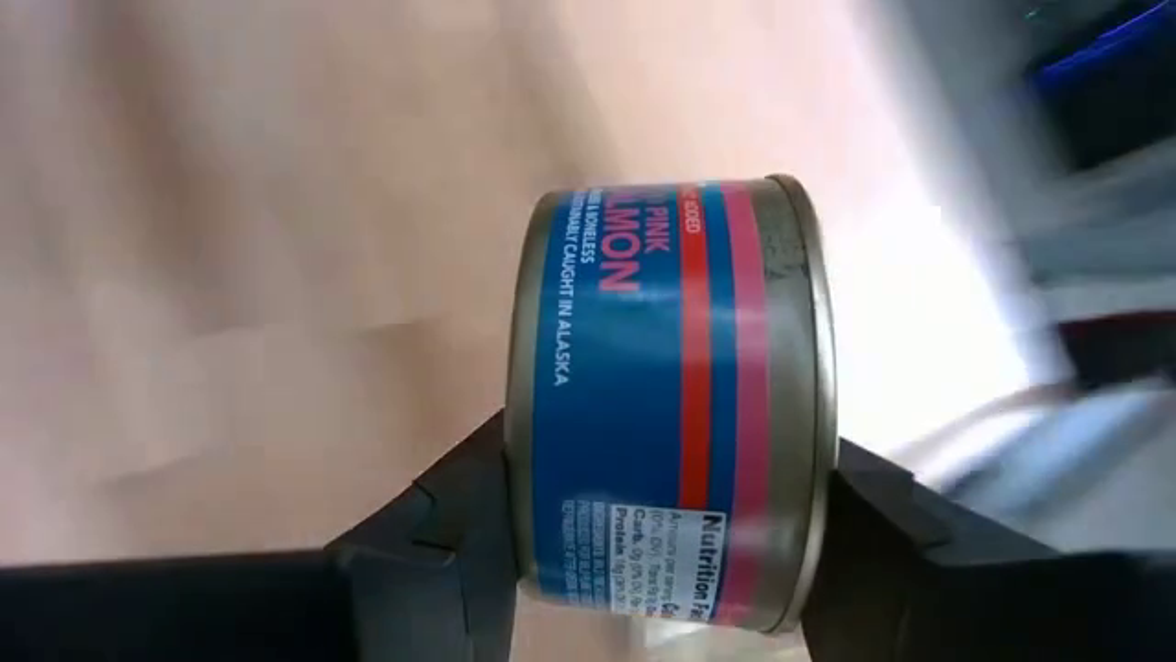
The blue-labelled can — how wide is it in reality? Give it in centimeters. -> 4 centimetres
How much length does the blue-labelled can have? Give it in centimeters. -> 7 centimetres
